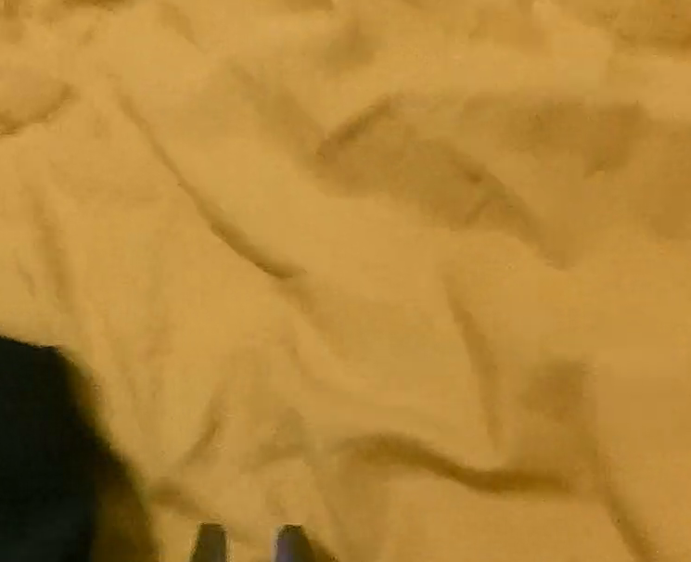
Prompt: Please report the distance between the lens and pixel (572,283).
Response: The camera is 15.2 centimetres from pixel (572,283).

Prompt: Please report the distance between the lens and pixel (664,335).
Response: The camera is 13.7 centimetres from pixel (664,335).

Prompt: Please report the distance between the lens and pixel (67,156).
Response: The camera is 25.7 centimetres from pixel (67,156).

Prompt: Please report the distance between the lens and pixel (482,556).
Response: The camera is 13.8 centimetres from pixel (482,556).

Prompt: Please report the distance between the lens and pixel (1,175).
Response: The camera is 27.2 centimetres from pixel (1,175).

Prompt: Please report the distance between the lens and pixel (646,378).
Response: The camera is 13.5 centimetres from pixel (646,378).

